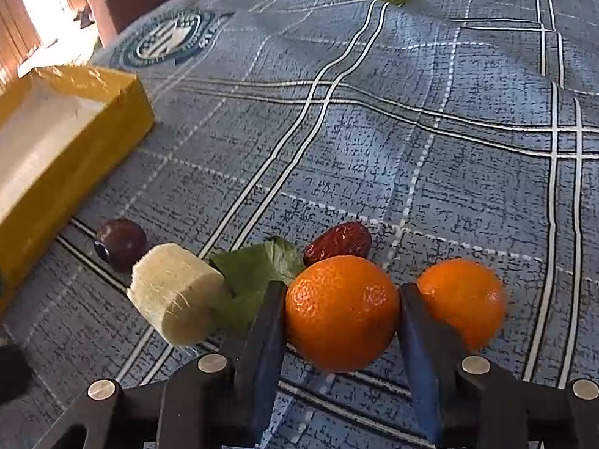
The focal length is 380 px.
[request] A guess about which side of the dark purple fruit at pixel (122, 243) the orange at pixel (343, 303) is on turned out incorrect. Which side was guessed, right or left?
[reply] left
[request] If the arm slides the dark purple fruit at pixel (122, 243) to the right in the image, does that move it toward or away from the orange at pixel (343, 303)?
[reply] toward
